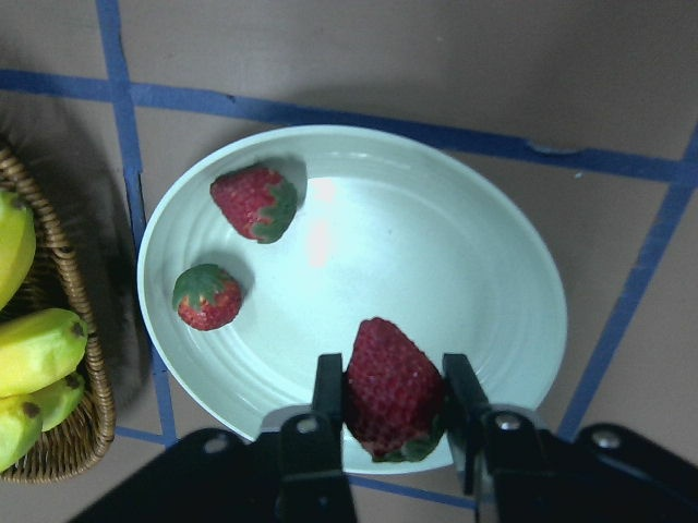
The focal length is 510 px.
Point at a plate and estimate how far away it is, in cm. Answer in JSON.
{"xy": [400, 236], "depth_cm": 22.7}
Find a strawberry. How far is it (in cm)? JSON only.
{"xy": [394, 389], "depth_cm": 13.8}
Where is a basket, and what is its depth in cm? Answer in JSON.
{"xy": [76, 444], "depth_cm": 31.1}
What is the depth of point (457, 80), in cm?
19.7
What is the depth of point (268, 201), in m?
0.205
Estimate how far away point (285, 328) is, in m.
0.265
